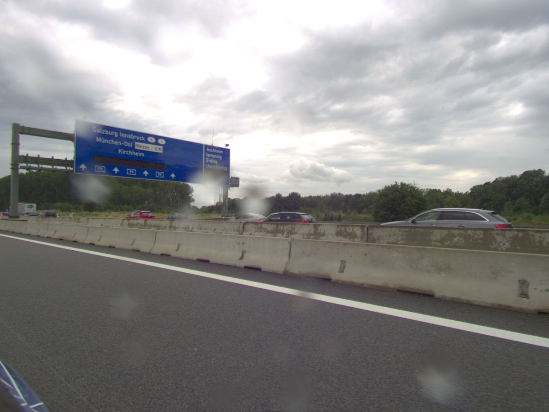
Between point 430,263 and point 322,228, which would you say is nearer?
point 430,263

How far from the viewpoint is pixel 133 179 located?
41.6m

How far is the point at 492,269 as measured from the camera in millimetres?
5138

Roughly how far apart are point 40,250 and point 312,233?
34.3 ft

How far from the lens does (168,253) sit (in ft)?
35.8

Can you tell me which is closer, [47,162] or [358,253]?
[358,253]

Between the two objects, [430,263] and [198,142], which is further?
[198,142]

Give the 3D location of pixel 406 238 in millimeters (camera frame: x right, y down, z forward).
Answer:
(4010, 945, 10302)

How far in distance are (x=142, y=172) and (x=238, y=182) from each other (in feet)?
50.9

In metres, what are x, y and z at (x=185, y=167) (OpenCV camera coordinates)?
(-12.11, -5.11, 47.05)

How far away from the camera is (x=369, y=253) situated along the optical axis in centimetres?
646

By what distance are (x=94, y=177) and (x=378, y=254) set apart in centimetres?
3912

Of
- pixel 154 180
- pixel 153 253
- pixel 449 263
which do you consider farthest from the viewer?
pixel 154 180

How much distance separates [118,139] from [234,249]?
3672 cm

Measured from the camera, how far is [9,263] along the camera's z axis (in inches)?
404

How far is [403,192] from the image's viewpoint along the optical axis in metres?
55.1

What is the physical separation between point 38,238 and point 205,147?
31354 millimetres

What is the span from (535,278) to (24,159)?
4198cm

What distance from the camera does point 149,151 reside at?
4320cm

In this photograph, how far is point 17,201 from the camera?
3458 centimetres

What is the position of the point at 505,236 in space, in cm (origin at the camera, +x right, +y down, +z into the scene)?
(593, 76, 867)

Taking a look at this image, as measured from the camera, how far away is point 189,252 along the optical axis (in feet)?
33.7

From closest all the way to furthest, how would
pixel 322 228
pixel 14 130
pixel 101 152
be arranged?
pixel 322 228 → pixel 14 130 → pixel 101 152
